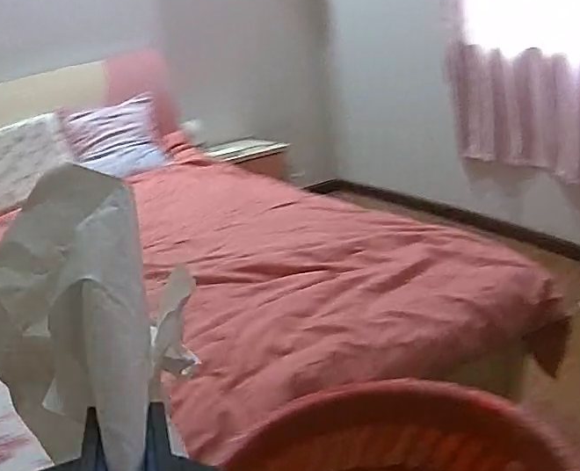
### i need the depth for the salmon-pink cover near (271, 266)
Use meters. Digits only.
1.274

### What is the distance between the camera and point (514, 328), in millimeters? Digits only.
1078

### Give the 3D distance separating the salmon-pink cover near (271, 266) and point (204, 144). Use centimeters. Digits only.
175.4

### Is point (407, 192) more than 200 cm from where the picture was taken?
Yes.

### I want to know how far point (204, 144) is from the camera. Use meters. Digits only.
2.884

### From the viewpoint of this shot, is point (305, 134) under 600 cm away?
Yes.

